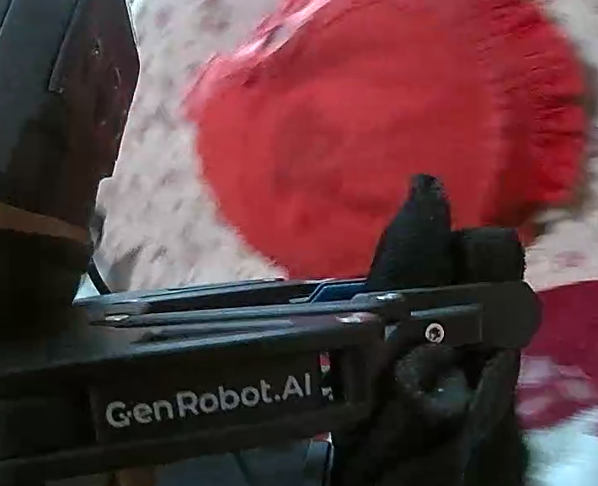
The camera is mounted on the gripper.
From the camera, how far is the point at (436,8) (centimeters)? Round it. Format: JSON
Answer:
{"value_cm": 38}
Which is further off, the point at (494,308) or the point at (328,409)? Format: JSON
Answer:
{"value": "point at (494,308)"}
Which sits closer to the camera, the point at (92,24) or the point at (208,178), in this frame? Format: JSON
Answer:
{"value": "point at (92,24)"}
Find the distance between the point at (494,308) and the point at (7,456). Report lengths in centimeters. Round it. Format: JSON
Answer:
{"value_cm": 11}
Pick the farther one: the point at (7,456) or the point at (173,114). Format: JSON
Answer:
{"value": "point at (173,114)"}
